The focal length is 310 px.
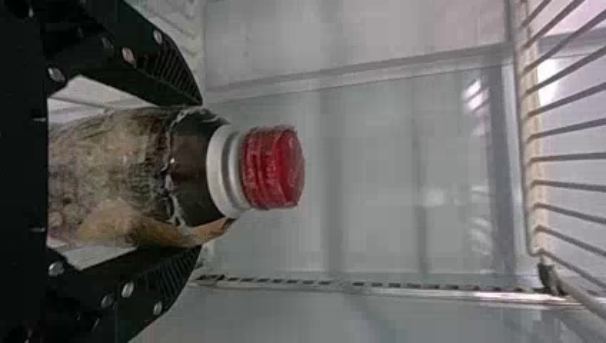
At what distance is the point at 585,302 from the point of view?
185 mm

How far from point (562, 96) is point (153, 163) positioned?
11.75 inches

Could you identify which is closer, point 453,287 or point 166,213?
point 166,213

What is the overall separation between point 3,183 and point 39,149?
0.038 feet

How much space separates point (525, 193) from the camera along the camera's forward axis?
23.6cm

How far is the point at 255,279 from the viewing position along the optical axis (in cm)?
28.3

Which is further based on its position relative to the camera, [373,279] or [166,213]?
[373,279]

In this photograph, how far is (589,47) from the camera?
23.8 cm

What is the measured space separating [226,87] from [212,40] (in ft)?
0.16

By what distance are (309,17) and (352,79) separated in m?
0.07

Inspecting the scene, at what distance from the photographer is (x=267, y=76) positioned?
298mm

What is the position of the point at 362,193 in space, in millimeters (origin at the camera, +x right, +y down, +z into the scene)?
(51, 22, 294)

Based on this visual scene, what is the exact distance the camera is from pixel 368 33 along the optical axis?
0.27 meters

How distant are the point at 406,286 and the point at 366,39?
21.0 centimetres

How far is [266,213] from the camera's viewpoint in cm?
31.6

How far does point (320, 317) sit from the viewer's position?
208 mm

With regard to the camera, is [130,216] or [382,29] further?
[382,29]

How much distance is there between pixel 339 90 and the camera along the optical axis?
297 millimetres

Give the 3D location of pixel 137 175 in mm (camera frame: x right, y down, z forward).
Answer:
(-75, 2, 136)

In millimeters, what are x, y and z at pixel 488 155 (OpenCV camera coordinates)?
(155, -13, 265)

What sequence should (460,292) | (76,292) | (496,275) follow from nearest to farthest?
(76,292) → (460,292) → (496,275)

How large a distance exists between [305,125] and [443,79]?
0.13 meters

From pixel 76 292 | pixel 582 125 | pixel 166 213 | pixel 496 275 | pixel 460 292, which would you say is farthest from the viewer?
pixel 496 275
